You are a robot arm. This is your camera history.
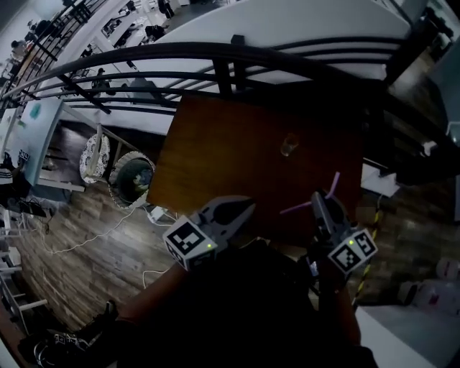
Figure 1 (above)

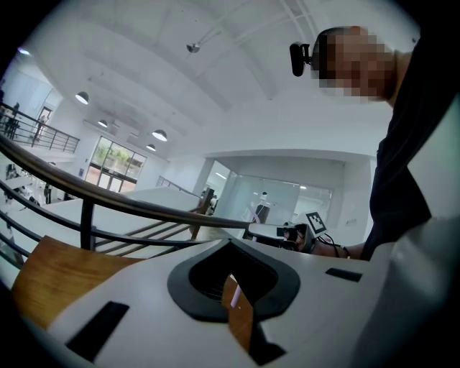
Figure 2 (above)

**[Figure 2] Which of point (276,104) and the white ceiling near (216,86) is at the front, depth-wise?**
Point (276,104) is closest.

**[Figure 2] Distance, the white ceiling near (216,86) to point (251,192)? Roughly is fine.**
Close to 3.6 m.

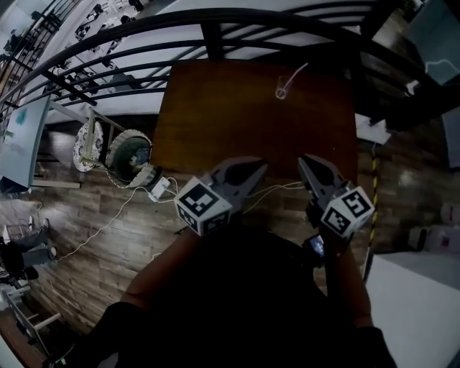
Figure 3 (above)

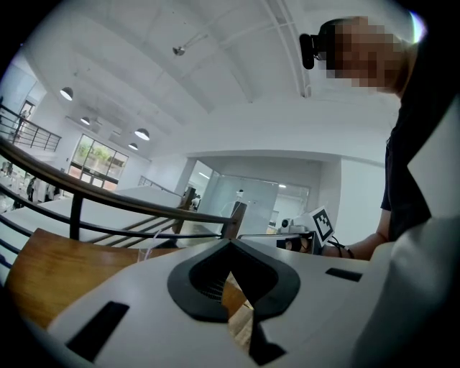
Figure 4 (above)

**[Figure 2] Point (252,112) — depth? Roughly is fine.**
Its depth is about 2.3 m.

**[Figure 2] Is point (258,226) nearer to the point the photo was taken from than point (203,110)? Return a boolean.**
True

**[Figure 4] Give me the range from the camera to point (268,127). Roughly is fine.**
About 1.7 m.

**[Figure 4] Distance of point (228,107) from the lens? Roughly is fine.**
Approximately 2.7 m.

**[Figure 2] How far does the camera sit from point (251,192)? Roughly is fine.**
Point (251,192) sits about 4.1 m away.

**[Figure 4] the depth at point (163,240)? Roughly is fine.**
Its depth is about 2.1 m.

